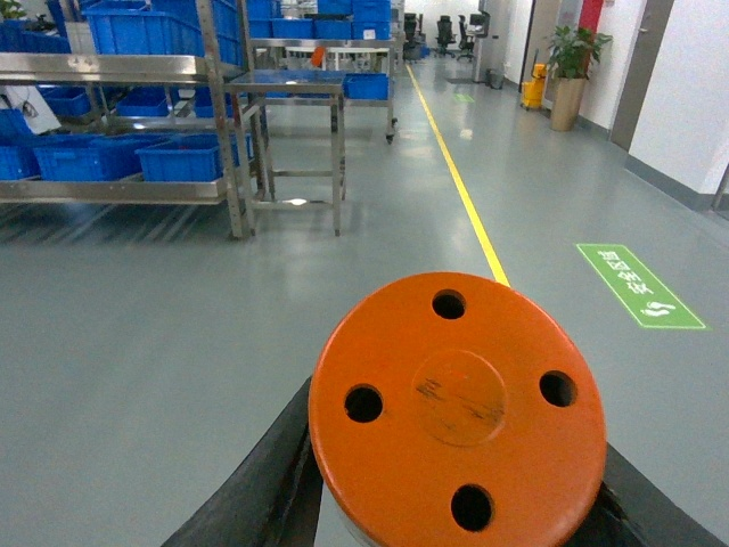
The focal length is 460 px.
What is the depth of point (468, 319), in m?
0.070
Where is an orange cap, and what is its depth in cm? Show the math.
Pixel: (457, 421)
Edge pixels: (310, 410), (601, 410)
Apparent size = 601 - 310 = 291 px
True size ≈ 4.4 cm
Depth = focal length · true size / apparent size = 460 · 4.4 / 291 = 7.0 cm
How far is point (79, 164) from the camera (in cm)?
216.6
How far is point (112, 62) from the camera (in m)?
1.870
